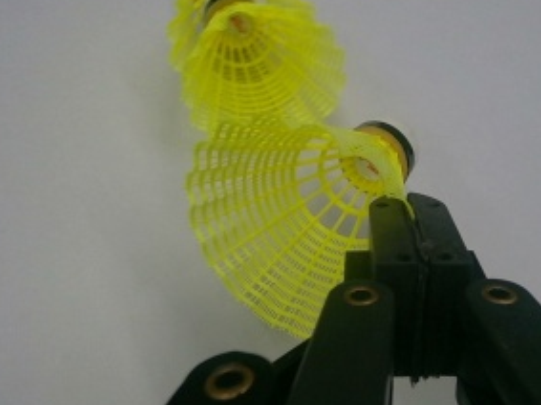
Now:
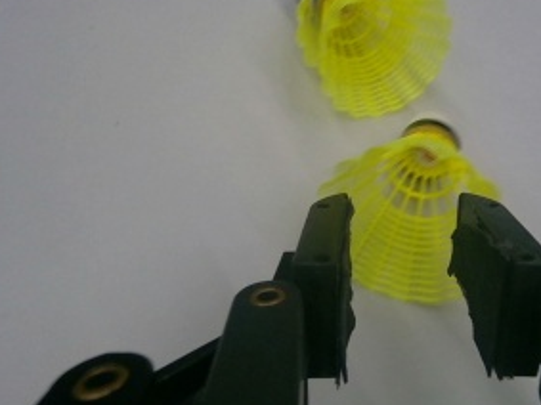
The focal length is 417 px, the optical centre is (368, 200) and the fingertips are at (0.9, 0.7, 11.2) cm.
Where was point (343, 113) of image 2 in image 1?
[224, 146]
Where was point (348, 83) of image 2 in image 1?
[236, 111]
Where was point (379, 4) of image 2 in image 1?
[275, 27]
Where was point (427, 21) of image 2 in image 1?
[321, 51]
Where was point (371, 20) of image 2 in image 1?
[269, 43]
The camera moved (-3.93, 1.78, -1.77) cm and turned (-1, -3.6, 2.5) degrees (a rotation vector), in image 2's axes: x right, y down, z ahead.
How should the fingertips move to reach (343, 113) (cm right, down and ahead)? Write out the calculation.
In image 1: (224, 146)
Lens distortion: small
Corrected for the turn = (224, 146) rotated by (1, 3.6, -2.5) degrees = (250, 145)
Parallax in x = 250 - 343 = -93 px
Pixels from centre = 250 - 368 = -118 px
Depth = (focal length × move right - pixels from centre × move ahead) / parallax = (417 × (-3.93) - (-118) × (-1.77)) / (-93) = (-1638.81 - 208.86) / (-93) = -1847.67 / (-93) = 19.9 cm
Right of the camera = (x - centre x) × depth / focal length = (343 - 368) × 19.9 / 417 = -1.2 cm
Down from the camera = (y - centre y) × depth / focal length = (113 - 200) × 19.9 / 417 = -4.2 cm
Offset = (right, down, depth) - fingertips = (-1.2, -4.2, 19.9) - (0.9, 0.7, 11.2) = (-2.1, -4.9, 8.7) cm
Between the fingers? no
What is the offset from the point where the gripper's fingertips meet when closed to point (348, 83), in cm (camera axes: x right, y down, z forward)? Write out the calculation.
In image 1: (236, 111)
Lens distortion: small
Corrected for the turn = (236, 111) rotated by (1, 3.6, -2.5) degrees = (260, 110)
Parallax in x = 260 - 348 = -88 px
Pixels from centre = 260 - 368 = -108 px
Depth = (focal length × move right - pixels from centre × move ahead) / parallax = (417 × (-3.93) - (-108) × (-1.77)) / (-88) = (-1638.81 - 191.16) / (-88) = -1829.97 / (-88) = 20.8 cm
Right of the camera = (x - centre x) × depth / focal length = (348 - 368) × 20.8 / 417 = -1.0 cm
Down from the camera = (y - centre y) × depth / focal length = (83 - 200) × 20.8 / 417 = -5.8 cm
Offset = (right, down, depth) - fingertips = (-1.0, -5.8, 20.8) - (0.9, 0.7, 11.2) = (-1.9, -6.5, 9.6) cm
Between the fingers? no
